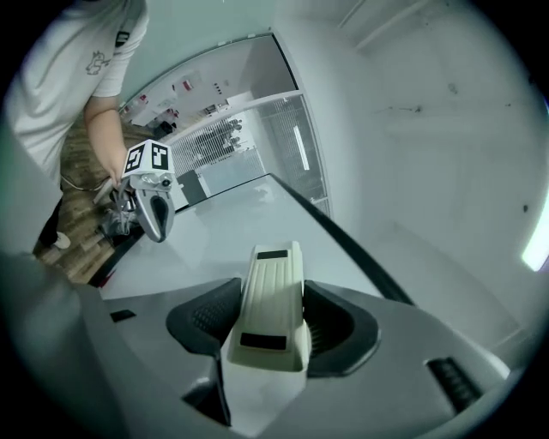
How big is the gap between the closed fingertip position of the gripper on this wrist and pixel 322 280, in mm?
63

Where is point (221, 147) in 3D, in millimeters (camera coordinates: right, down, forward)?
(-567, -755, 1223)

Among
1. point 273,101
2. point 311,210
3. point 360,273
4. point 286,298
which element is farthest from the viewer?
point 273,101

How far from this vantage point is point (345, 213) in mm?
1722

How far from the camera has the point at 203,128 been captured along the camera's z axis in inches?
43.49

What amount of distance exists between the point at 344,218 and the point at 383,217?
2.863 ft

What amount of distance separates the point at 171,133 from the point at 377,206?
431.4 cm

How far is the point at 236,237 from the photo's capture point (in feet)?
0.860

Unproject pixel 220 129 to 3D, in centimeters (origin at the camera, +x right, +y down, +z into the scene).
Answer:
(-57.6, -94.1, 114.0)

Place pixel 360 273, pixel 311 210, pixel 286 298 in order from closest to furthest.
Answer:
1. pixel 286 298
2. pixel 360 273
3. pixel 311 210

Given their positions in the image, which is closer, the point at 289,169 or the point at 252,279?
the point at 252,279

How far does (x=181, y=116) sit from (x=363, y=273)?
11.973 feet

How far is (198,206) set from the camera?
66.1 cm

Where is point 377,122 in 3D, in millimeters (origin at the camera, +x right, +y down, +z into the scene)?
(1384, -1318, 1246)

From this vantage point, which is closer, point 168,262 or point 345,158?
point 168,262

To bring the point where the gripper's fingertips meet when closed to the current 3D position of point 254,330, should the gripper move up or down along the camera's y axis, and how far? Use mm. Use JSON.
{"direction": "down", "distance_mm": 28}

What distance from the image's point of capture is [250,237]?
241mm

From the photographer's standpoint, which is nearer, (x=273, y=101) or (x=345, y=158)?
(x=273, y=101)

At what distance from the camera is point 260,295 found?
9.4 cm

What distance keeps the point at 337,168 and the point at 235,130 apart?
49.42 inches

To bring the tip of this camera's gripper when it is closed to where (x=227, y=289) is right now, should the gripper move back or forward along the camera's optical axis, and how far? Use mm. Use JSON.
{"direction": "back", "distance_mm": 31}

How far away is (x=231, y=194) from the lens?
62.4 cm

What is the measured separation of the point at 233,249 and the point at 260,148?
4.372 ft

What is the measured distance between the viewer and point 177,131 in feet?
7.444

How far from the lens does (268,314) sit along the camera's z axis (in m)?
0.083

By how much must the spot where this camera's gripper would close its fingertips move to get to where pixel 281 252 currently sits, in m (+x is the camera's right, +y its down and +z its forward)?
(0.013, -0.022, 0.009)

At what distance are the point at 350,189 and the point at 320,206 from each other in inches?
19.23
